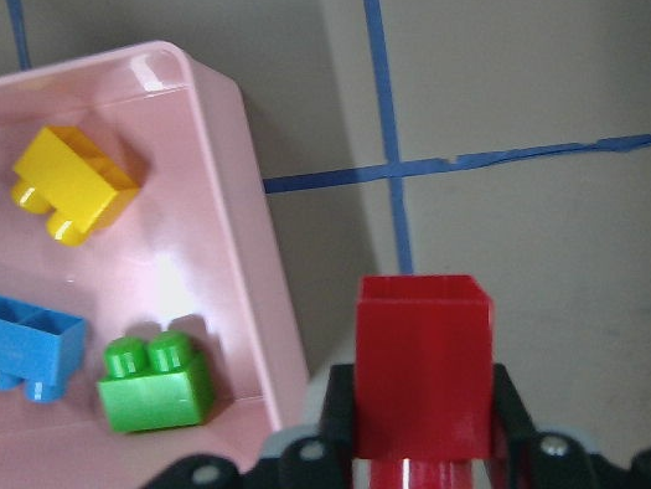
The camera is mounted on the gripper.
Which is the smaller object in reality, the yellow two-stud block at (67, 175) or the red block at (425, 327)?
the red block
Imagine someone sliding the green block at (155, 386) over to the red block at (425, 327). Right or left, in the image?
right
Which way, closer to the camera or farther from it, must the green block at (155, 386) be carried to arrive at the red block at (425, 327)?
closer
